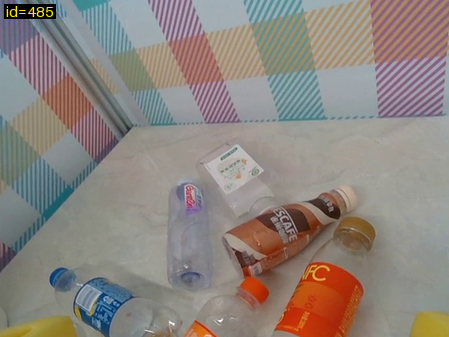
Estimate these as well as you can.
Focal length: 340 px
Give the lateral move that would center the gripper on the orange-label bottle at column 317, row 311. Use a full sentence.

I need to move sideways to line up with the orange-label bottle at column 317, row 311, and the move is 2.6 inches right.

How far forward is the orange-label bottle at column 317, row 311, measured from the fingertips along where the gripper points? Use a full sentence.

For the fingertips to be even with the orange-label bottle at column 317, row 311, the arm must advance 5.7 inches.

